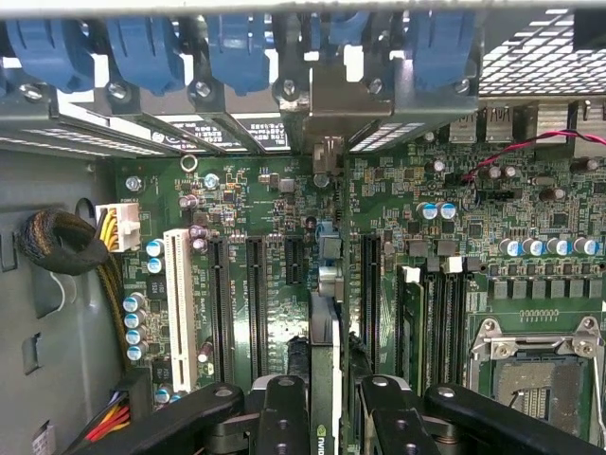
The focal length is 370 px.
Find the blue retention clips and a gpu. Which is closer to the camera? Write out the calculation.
Blue retention clips: pixel (142, 47), depth ≈ 7.3 cm
Gpu: pixel (324, 380), depth ≈ 13.7 cm
Compare the depths: 7.3 < 13.7
Answer: blue retention clips
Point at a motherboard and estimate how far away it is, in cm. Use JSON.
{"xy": [283, 238], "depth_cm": 20.1}
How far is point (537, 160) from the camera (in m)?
0.197
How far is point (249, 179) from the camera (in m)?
0.198
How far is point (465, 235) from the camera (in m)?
0.201
